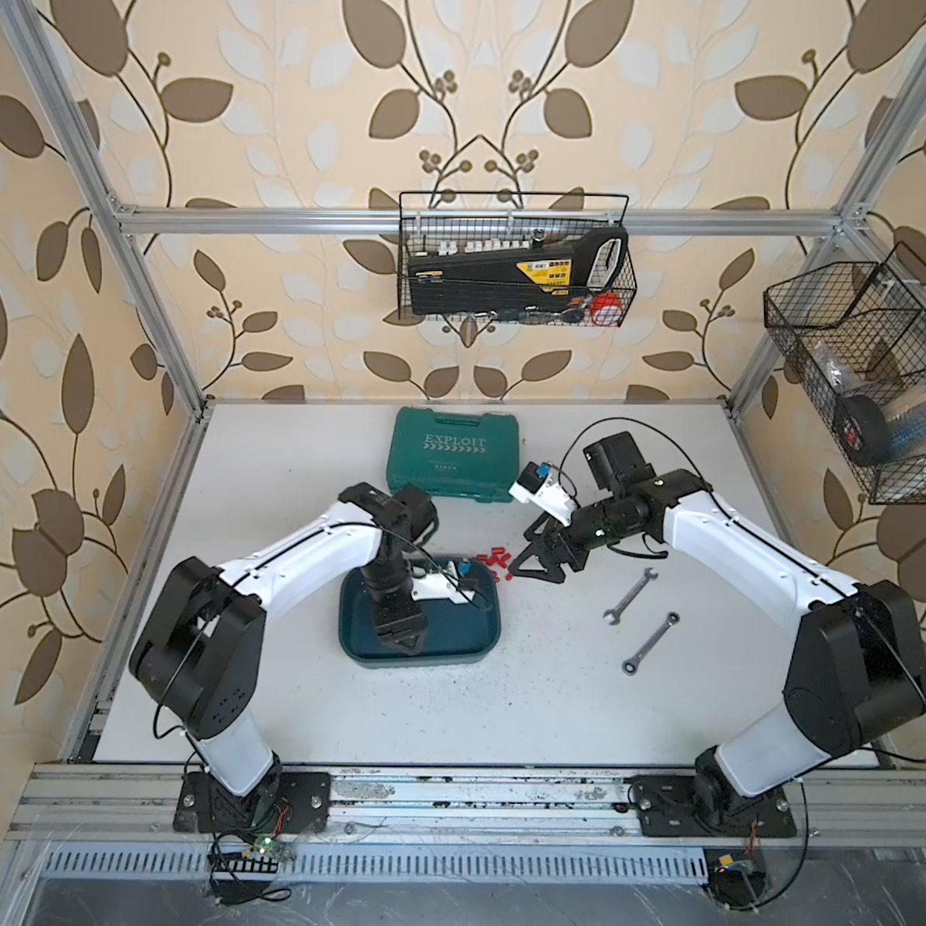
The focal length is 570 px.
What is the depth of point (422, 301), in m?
0.875
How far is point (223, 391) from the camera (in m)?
1.251
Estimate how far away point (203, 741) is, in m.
0.466
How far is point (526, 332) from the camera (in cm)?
113.5
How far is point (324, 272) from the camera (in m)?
1.022
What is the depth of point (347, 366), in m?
1.196
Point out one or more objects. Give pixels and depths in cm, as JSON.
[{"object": "red white tape roll", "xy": [606, 307], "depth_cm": 87.5}]
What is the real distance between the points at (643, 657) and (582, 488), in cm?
32.6
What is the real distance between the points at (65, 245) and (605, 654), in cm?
103.3
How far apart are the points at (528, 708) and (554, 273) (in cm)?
64.6
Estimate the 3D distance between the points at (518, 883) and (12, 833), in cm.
65.8
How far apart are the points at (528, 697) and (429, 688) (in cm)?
14.9
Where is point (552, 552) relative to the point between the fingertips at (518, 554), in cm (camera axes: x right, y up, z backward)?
3.0, 1.8, 8.9
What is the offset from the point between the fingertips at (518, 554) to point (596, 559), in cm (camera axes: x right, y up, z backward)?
9.2, 0.5, 7.3
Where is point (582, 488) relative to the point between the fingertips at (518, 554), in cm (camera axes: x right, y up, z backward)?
7.1, 10.0, 8.2
